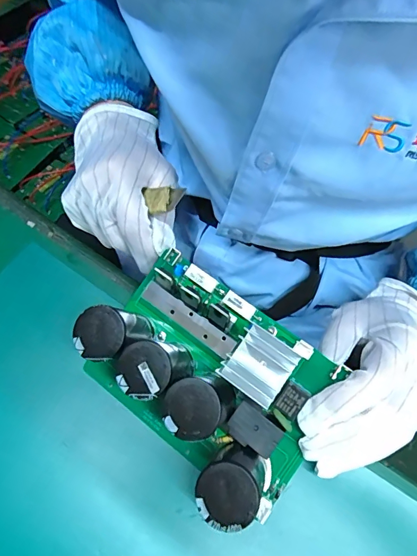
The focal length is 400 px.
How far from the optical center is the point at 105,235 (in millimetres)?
303

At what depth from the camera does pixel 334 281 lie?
1.304ft

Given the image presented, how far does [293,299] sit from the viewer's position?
1.281 feet

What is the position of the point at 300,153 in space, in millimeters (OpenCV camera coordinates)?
(51, -70, 227)

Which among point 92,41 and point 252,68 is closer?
point 252,68

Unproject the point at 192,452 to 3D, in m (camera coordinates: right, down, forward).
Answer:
(-0.011, 0.117, 0.271)

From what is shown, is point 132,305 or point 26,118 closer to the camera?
point 132,305

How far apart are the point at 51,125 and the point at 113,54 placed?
0.566 m

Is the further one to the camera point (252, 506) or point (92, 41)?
point (92, 41)

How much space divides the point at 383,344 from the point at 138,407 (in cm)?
16.9

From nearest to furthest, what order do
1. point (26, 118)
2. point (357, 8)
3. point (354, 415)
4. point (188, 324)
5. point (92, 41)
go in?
point (357, 8)
point (354, 415)
point (188, 324)
point (92, 41)
point (26, 118)

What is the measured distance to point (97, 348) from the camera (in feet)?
0.795

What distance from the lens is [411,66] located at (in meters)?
0.194

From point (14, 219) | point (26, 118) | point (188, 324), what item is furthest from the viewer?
point (26, 118)

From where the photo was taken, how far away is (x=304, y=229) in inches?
11.63

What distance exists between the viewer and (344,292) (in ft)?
1.300

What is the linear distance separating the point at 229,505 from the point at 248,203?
0.180 metres

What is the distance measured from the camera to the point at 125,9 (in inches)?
9.88

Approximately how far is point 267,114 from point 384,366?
0.159 metres

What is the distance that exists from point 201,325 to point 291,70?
167mm

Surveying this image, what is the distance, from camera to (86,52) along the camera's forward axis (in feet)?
1.079

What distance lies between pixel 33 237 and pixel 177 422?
0.723 ft

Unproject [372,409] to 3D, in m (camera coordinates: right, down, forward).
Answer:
(0.096, 0.077, 0.237)
